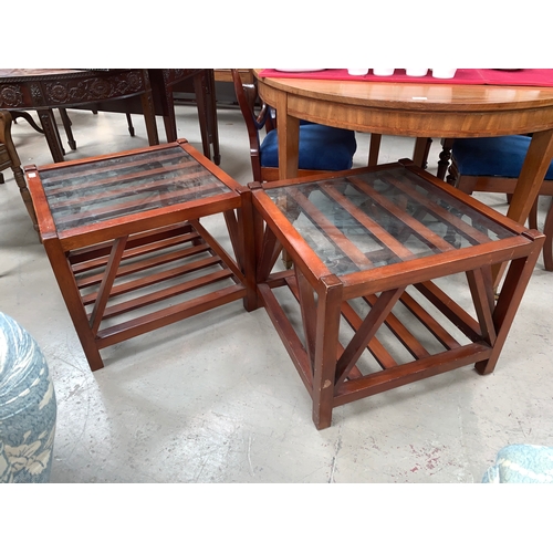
### Quick check: width of the wooden table frame at <383, 296>?
0.64 m.

### How long is the slatted undershelf at <389, 341>, as best you can tell?
0.62 m.

### Which sits further from the lens, the wooden table frame at <383, 296> or the blue cushion at <315, 148>?
The blue cushion.

